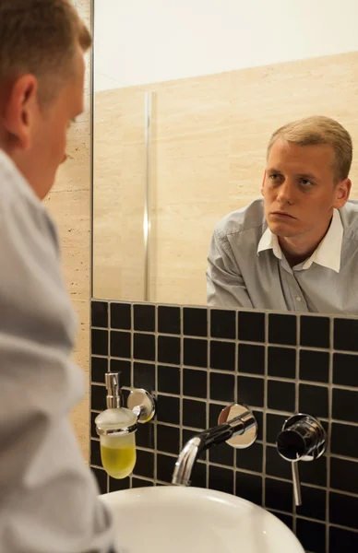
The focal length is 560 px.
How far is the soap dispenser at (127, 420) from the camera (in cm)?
110.3
